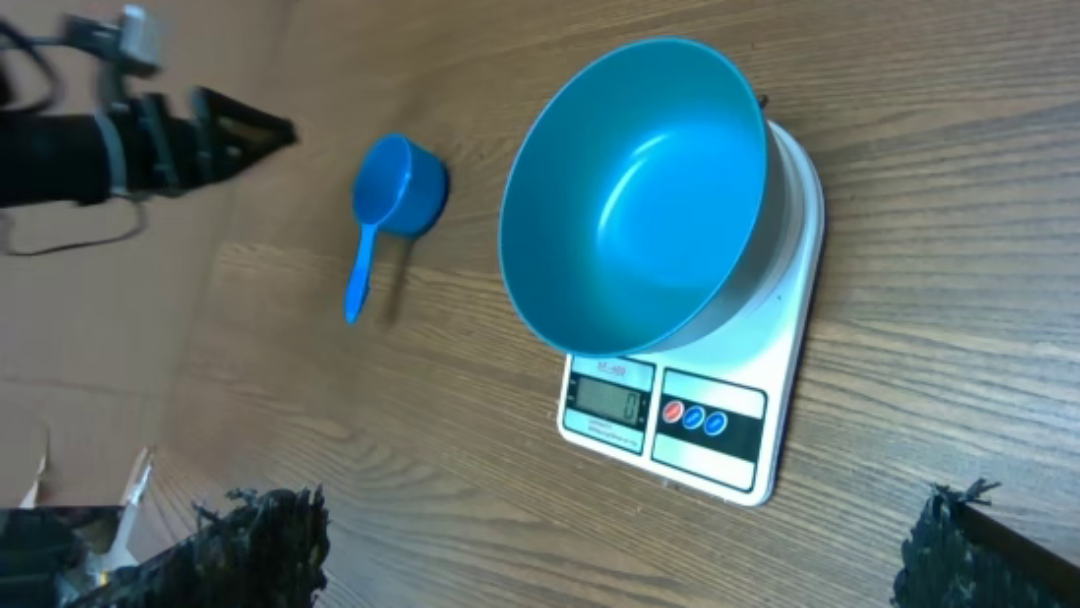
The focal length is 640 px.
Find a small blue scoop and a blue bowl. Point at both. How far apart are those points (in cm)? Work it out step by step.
Small blue scoop: pixel (404, 183), depth ≈ 54.9 cm
Blue bowl: pixel (636, 185), depth ≈ 39.3 cm
Difference in the image plane ≈ 19.9 cm
Depth difference = 54.9 - 39.3 = 15.6 cm
Distance = √(difference in the image plane² + depth difference²) = √(19.9² + 15.6²) = 25.3 cm
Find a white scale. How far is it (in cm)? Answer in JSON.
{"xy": [675, 410], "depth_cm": 36.7}
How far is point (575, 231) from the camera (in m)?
0.40
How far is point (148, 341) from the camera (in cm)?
83.6
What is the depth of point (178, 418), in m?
0.83
